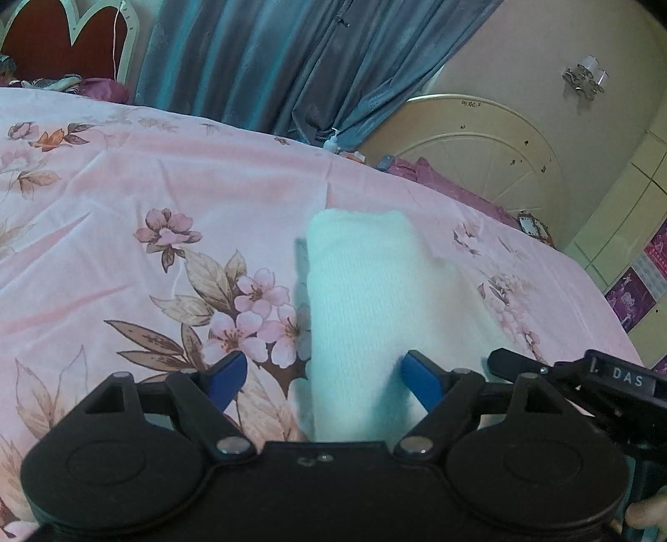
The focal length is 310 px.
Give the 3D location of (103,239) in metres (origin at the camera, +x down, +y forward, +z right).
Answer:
(-0.030, 0.173, -0.154)

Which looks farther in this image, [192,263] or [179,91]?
[179,91]

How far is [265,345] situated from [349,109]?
1419 mm

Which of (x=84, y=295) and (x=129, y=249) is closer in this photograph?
(x=84, y=295)

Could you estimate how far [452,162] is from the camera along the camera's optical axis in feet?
5.01

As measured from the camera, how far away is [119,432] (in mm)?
54

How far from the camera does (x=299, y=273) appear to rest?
231mm

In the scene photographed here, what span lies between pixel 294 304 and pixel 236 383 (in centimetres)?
9.1

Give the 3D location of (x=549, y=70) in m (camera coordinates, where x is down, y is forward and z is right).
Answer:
(-1.213, 1.088, 1.274)

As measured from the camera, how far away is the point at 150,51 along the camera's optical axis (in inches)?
36.45

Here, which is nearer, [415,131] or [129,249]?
[129,249]

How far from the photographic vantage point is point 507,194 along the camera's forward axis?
65.72 inches

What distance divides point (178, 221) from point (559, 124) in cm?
213.4

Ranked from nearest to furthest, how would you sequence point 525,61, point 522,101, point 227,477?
point 227,477, point 525,61, point 522,101

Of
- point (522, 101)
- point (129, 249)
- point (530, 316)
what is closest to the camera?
point (129, 249)

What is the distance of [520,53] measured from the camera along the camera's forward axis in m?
1.05

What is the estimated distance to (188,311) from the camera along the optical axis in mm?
171

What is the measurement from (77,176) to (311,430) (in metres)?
0.28

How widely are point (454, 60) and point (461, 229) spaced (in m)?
1.28

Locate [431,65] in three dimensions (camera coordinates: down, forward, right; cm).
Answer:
(-100.0, 110.6, 48.5)

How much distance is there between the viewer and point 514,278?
419 millimetres

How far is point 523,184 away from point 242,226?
2007 millimetres

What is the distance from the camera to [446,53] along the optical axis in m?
1.06
